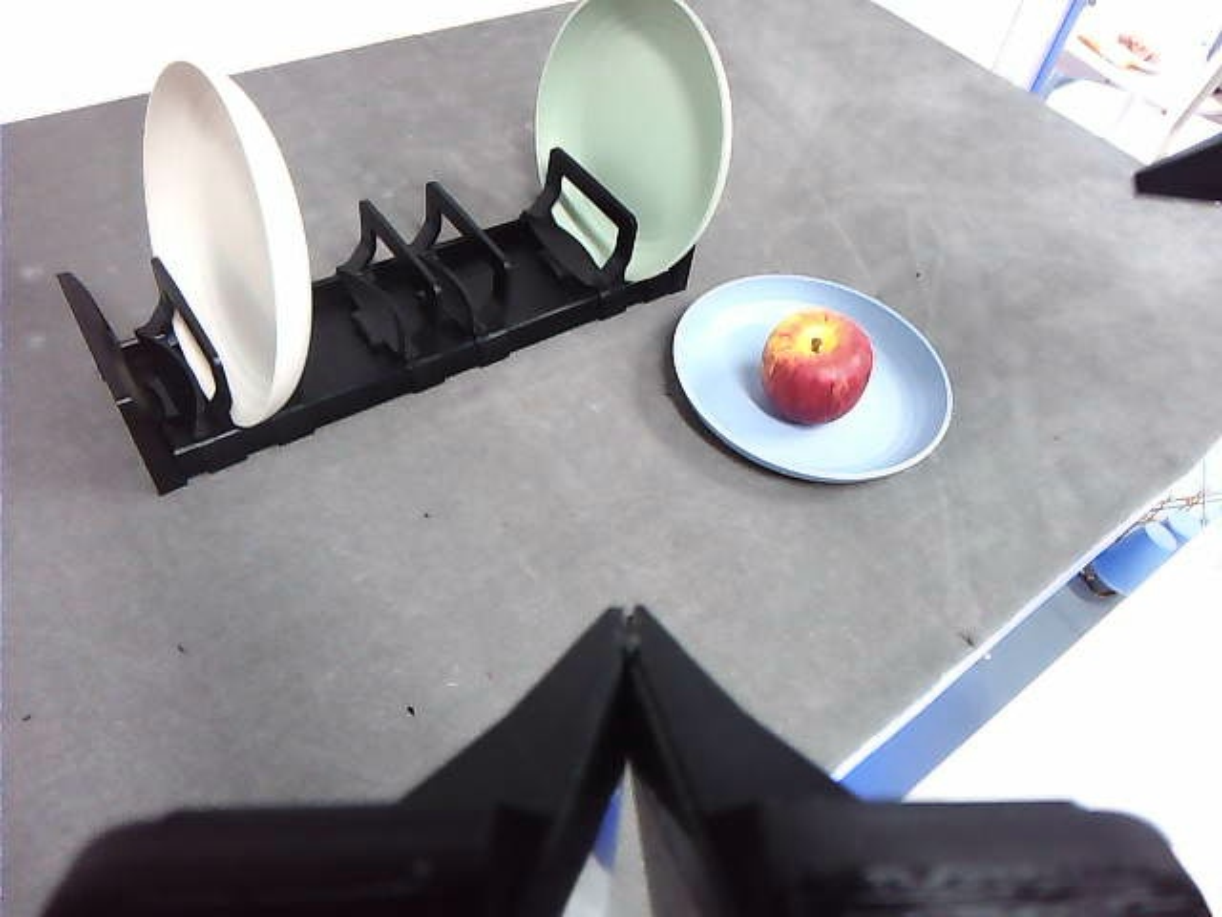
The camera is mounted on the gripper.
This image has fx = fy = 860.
Width of the apple please. Report lengths in millimeters. Tell me briefly. -> Measured across, the apple comes to 73 millimeters.
What's the straight distance from the rack located at x=384, y=325 over to the plate located at x=898, y=409? Report lengths in millimeters. Tell me briefly. -> From the rack to the plate it is 364 millimeters.
Can you tell how far the rack is from the camera? Report lengths in millimeters. Answer in a sentence. -> The photo places the rack at a depth of 591 millimeters.
depth of the plate
Report lengths in millimeters. Answer in a sentence. -> From the viewpoint of this photo, the plate is 620 millimeters away.
Give me the range from the camera to the apple. Report lengths in millimeters. Answer in a sentence. -> The z-distance from the camera to the apple is 570 millimeters.
